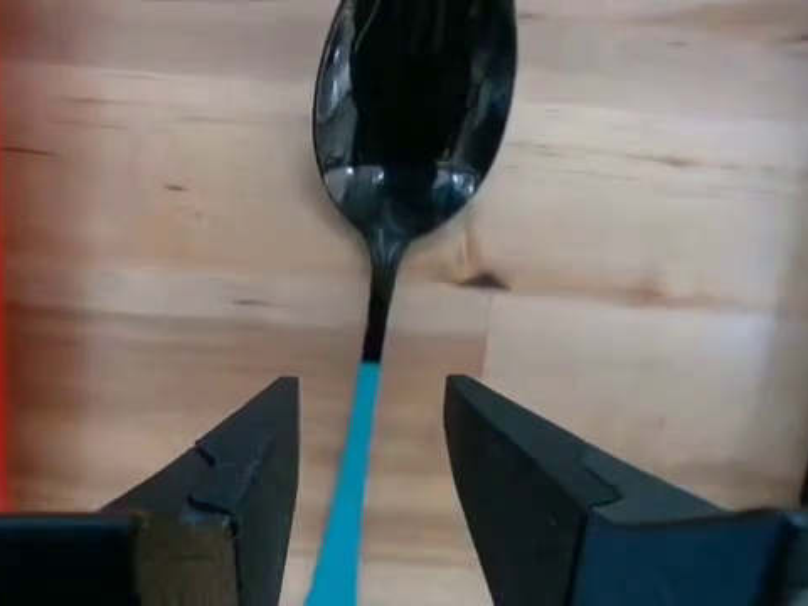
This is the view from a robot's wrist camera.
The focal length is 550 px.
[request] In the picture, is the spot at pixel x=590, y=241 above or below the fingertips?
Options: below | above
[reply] above
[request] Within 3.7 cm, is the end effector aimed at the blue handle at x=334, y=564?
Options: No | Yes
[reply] No
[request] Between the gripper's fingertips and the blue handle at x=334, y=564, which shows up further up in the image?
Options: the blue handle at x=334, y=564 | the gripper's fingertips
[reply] the gripper's fingertips
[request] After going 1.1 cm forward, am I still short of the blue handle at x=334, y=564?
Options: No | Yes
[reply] Yes
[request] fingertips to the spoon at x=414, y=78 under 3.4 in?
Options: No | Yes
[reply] Yes
